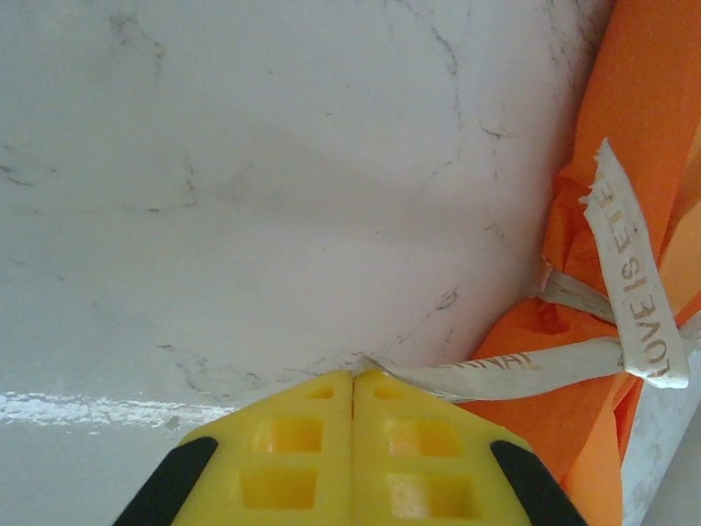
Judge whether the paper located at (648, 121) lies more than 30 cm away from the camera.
no
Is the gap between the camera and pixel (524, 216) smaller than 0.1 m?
no
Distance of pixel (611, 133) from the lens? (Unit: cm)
About 18.5 cm from the camera.
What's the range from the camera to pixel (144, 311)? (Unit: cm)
Maybe 11.1 cm.
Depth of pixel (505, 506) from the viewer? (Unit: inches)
I'd say 2.0 in.
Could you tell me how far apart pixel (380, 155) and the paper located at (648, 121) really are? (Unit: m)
It's about 0.120 m.
